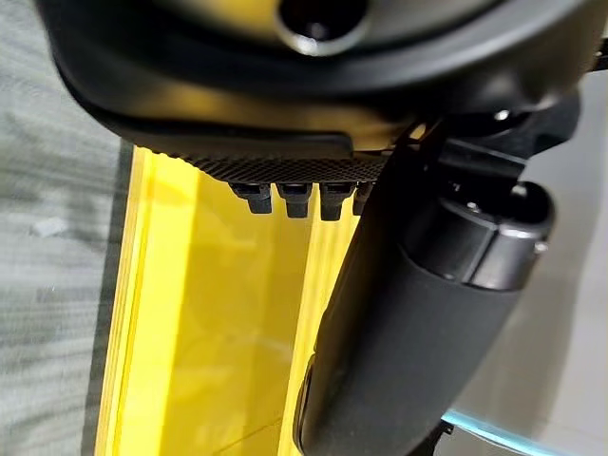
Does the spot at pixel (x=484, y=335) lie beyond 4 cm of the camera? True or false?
true
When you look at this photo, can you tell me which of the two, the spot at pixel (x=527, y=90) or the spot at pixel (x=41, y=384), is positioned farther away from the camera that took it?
spot at pixel (x=41, y=384)
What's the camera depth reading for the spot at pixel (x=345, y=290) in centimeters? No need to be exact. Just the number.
8
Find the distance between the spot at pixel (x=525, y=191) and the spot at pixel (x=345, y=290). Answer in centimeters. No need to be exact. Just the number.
5
